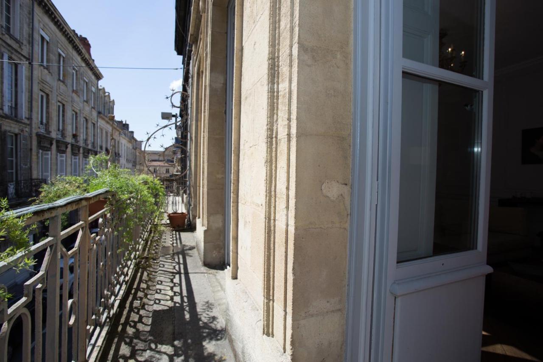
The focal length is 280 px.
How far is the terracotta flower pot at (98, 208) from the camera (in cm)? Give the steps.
Edge pixels: (88, 211), (107, 201)
True size: about 23.7 cm
Apparent size = sqrt((107 - 88)^2 + (211 - 201)^2) = 21 px
Distance = focal length * true size / apparent size = 280 * 23.7 / 21 = 316.0 cm
